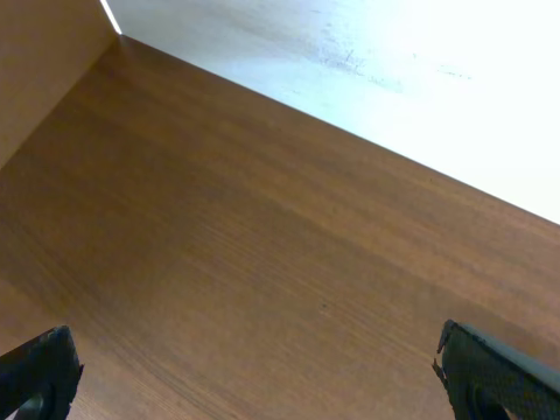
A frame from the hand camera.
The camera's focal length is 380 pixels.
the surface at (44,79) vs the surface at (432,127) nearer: The surface at (432,127)
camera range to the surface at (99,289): 49 centimeters
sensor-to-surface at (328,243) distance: 51 centimeters
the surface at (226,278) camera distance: 49 centimeters
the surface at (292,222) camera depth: 52 centimeters
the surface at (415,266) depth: 49 centimeters
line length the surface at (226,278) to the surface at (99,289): 17 centimeters
